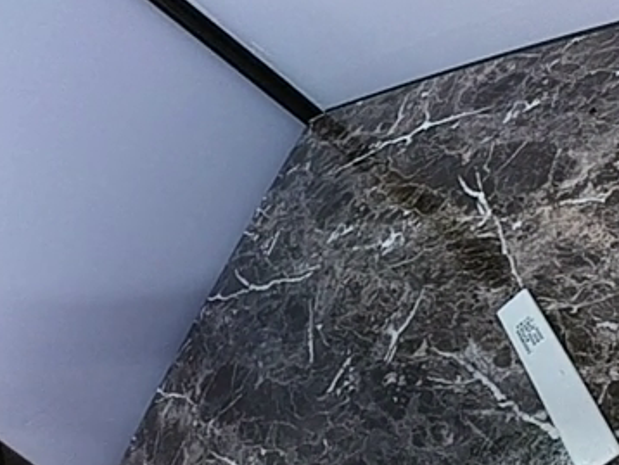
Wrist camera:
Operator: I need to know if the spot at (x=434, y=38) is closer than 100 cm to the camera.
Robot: yep
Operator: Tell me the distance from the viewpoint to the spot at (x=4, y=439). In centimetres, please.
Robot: 78.5 cm, roughly.
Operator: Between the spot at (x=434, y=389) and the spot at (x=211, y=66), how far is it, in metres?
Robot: 0.723 m
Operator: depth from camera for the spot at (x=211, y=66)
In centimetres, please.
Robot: The spot at (x=211, y=66) sits about 97.0 cm away.
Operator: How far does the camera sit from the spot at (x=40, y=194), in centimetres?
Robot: Its depth is about 82.9 cm.
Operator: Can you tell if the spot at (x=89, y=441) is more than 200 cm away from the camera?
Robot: nope
